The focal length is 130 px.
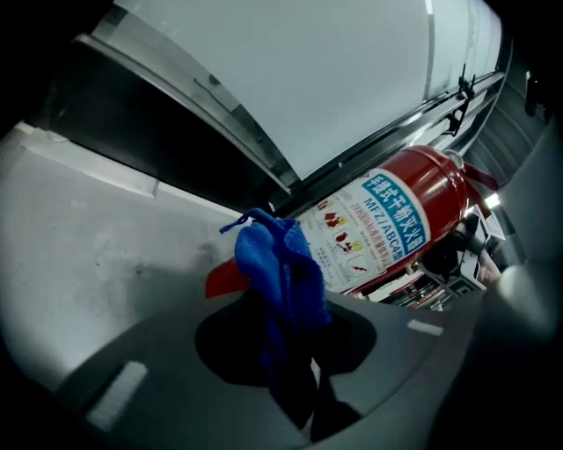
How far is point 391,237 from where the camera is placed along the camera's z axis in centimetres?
10.2

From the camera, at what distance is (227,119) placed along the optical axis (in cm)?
20.2

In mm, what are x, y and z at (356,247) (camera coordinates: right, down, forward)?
(72, 23, 115)

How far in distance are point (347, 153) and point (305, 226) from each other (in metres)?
0.378

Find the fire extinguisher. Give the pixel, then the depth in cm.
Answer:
[398,221], 10.1 cm

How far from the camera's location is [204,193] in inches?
12.34

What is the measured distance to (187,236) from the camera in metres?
0.233

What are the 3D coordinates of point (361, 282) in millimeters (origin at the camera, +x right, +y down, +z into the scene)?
(81, 60, 115)

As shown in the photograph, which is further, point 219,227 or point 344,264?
point 219,227

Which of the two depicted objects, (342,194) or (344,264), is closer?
(344,264)

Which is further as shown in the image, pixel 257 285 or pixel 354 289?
pixel 354 289

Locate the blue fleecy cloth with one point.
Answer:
[281, 264]

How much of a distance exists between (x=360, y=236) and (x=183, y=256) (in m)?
0.272

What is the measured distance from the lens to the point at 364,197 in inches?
4.85

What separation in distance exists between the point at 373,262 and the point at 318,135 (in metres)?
0.329

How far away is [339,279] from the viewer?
0.120 m

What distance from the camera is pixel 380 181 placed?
12.1cm

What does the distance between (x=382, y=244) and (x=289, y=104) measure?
0.945 ft

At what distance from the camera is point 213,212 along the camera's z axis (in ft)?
1.081
